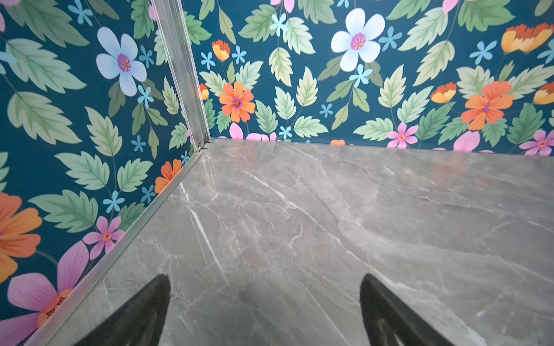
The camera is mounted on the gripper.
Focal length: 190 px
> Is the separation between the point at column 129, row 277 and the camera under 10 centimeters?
no
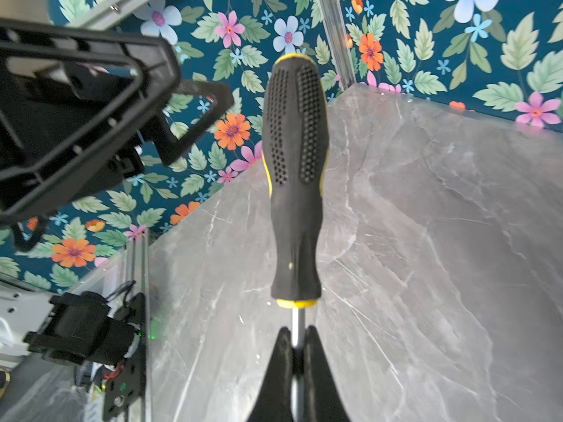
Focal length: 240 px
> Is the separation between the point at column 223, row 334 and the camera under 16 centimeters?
no
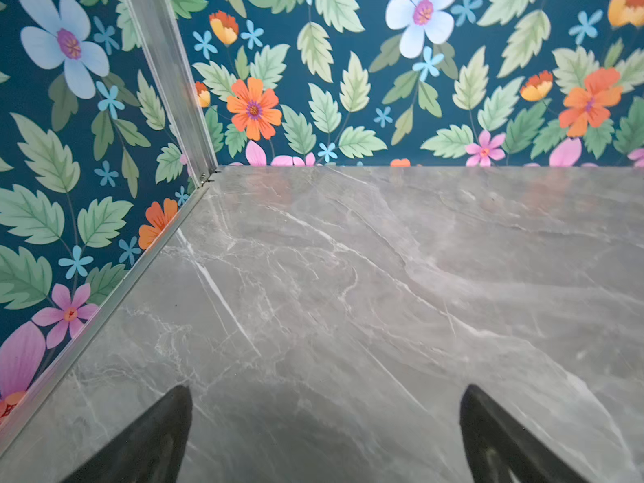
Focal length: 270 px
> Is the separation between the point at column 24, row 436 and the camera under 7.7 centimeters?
no
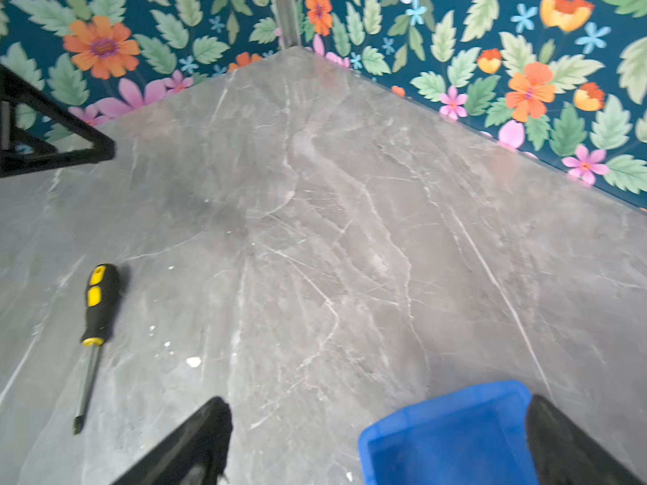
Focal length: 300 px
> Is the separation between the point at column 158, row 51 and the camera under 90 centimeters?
yes
